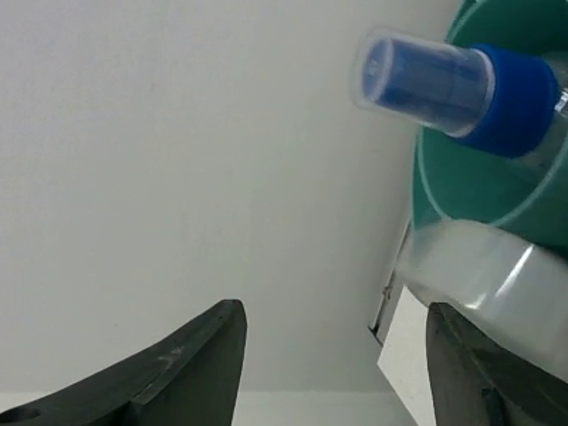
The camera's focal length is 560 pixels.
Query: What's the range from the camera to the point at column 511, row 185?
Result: The point at column 511, row 185 sits about 5.7 inches away.
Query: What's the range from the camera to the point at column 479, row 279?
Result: The point at column 479, row 279 sits about 5.1 inches away.
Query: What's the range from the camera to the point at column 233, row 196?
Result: The point at column 233, row 196 sits about 16.3 inches away.
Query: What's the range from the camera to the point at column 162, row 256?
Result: The point at column 162, row 256 sits about 16.5 inches away.
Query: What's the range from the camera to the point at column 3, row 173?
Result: The point at column 3, row 173 sits about 14.8 inches away.
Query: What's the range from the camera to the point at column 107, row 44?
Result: The point at column 107, row 44 sits about 14.2 inches away.
